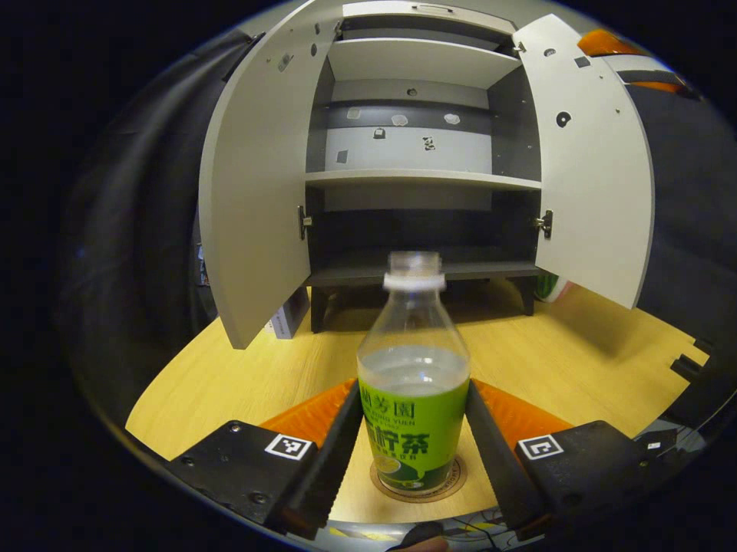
I'd like the distance from the camera to the surface at (407, 362). Answer in cm. Round it. Just the number.

10

Say how far the surface at (295, 300) is from the surface at (407, 362). Answer in cm. Round it. Just the number.

41

I need to know: is the surface at (318, 386) over 60 cm from the camera?

No

Depth to the surface at (295, 300), please. Answer in cm. Round it. Just the number.

47

The surface at (601, 169) nearer to the lens than the surface at (502, 351)?

Yes

Not the pixel distance, the real one: how far is the surface at (256, 167) from the surface at (601, 169)? Answer in cm. Round it. Just the number.

45

What is the distance between the camera and the surface at (256, 167)? Answer in cm. Round it. Just the number.

22

i need the depth for the surface at (602, 160)
Answer in cm. Round it. Just the number.

19

